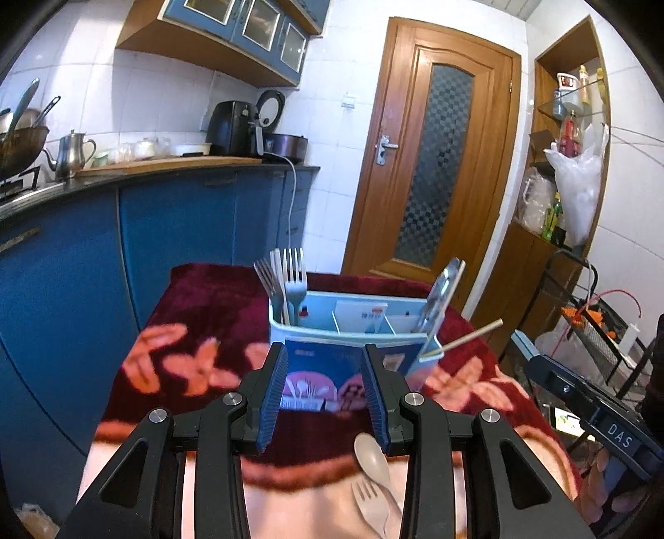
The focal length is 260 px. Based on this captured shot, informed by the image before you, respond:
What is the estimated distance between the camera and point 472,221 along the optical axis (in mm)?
1311

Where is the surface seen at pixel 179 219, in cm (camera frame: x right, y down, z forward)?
(-40.8, -18.1, 61.5)

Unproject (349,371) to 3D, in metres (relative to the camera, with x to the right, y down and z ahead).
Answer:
(0.020, 0.077, 0.216)

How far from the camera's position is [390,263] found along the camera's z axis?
1.556 meters

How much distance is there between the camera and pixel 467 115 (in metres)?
1.063

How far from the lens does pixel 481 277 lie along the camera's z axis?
140.0cm

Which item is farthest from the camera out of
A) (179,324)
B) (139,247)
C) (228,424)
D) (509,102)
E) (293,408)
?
(509,102)

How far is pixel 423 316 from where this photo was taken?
28.7 centimetres

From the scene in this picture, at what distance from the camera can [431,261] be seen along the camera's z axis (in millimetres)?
1490

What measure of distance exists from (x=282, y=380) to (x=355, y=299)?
0.170 meters

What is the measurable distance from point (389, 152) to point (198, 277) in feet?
4.158

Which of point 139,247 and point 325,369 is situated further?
point 139,247

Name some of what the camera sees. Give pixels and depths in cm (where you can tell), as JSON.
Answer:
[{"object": "knife", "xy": [438, 299], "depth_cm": 27.6}, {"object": "black air fryer", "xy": [228, 129], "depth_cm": 92.4}, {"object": "dark red blanket", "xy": [208, 315], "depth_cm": 35.8}, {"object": "kettle", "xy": [71, 154]}, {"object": "utensil caddy", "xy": [357, 332]}, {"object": "wooden door", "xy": [432, 158], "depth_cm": 123.8}]

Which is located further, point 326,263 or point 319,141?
point 326,263

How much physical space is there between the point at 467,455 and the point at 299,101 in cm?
174.1

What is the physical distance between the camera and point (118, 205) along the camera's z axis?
1.326ft

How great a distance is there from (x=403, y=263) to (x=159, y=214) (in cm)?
134.9

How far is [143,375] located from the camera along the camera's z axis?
0.802ft
